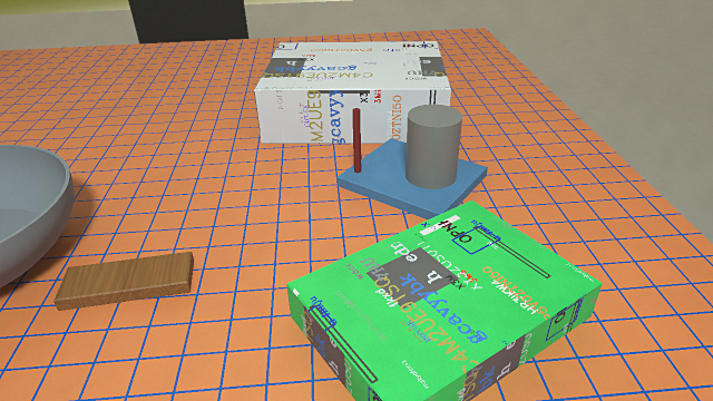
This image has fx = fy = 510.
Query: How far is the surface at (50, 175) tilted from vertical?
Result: 22°
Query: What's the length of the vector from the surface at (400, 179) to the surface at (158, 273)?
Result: 17.4 centimeters
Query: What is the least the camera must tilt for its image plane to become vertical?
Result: 34°
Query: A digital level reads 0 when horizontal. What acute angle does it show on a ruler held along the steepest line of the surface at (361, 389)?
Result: 90°
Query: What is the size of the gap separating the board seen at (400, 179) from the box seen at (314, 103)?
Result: 0.4 centimeters
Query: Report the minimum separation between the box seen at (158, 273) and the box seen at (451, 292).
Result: 6.2 centimeters
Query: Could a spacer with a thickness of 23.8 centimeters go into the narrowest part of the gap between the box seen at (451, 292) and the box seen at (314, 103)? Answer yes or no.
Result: no
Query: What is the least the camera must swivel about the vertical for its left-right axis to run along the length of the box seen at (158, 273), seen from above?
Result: 10°
